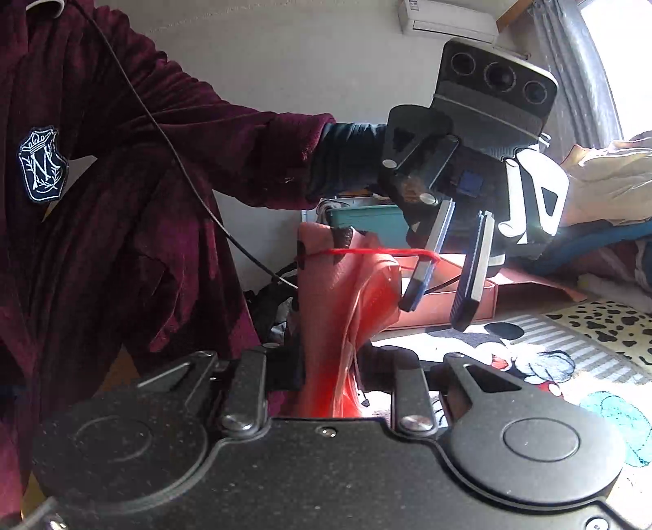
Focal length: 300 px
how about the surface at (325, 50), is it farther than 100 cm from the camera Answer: yep
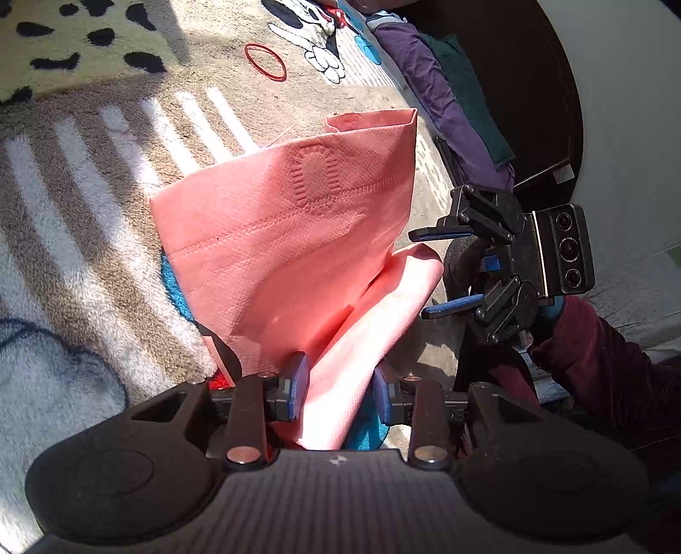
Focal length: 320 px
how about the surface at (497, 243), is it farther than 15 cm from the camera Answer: yep
